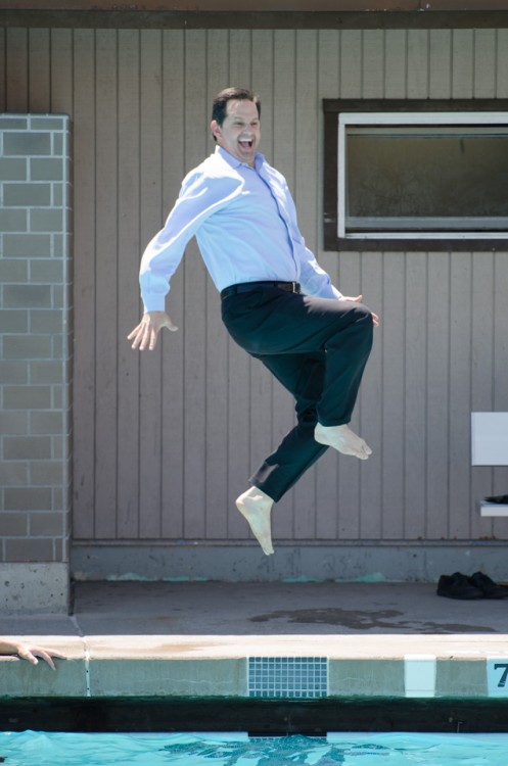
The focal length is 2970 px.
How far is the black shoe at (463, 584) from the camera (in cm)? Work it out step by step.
Edges: (436, 591), (483, 593)
Real size across the view ≈ 27.2 cm
Size in pixels = √((483 - 436)² + (593 - 591)²) = 47 px
Depth = focal length · real size / size in pixels = 2970 · 27.2 / 47 = 1718.8 cm
